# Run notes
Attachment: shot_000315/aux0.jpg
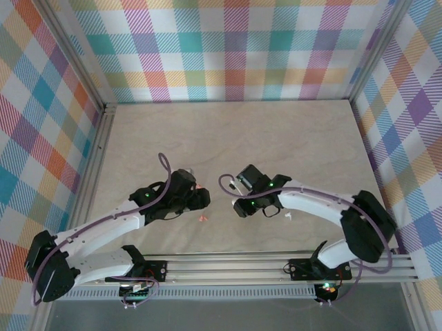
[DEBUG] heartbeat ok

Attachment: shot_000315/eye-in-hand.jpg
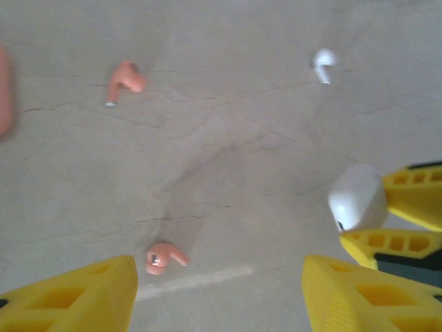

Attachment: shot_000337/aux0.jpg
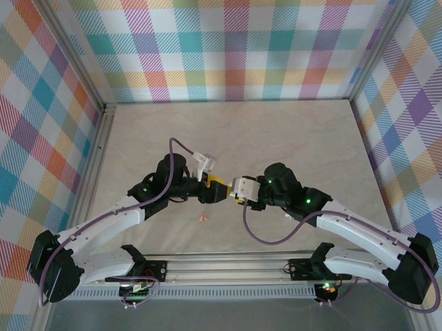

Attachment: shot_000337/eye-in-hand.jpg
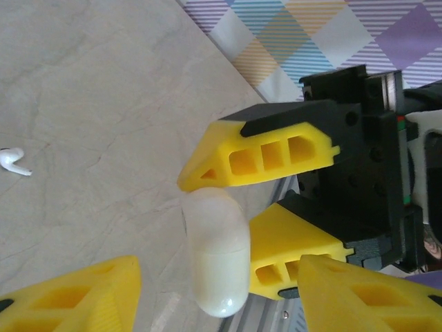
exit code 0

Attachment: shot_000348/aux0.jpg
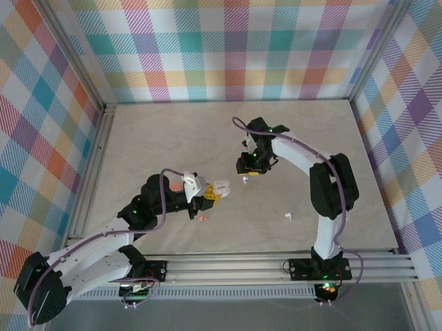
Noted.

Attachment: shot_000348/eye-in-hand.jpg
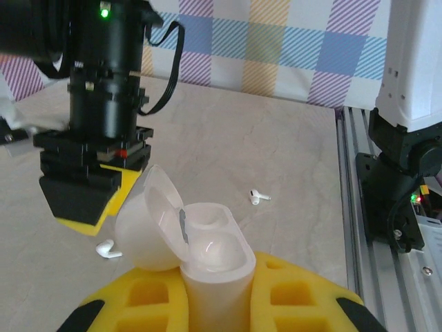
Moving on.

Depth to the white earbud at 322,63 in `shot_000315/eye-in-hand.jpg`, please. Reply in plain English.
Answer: It's 10.2in away.
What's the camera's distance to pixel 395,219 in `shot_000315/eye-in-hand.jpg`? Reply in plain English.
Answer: It's about 11.5in away.
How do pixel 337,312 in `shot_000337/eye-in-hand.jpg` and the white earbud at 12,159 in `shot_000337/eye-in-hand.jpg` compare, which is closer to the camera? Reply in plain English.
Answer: Pixel 337,312 in `shot_000337/eye-in-hand.jpg` is closer to the camera.
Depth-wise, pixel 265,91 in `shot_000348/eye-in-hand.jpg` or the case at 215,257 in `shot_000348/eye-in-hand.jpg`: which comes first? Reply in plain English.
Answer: The case at 215,257 in `shot_000348/eye-in-hand.jpg` is nearer.
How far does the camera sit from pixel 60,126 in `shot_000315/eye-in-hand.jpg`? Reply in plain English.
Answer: 6.9in or so.
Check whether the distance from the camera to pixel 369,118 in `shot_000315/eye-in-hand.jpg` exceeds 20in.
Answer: no
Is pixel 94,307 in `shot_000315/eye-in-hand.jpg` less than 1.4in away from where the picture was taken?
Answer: no
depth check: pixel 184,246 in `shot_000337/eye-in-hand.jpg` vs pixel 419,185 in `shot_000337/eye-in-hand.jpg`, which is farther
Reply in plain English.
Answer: Pixel 184,246 in `shot_000337/eye-in-hand.jpg` is further.
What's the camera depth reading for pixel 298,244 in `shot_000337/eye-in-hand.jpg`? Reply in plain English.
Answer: Looks like 4.7in.
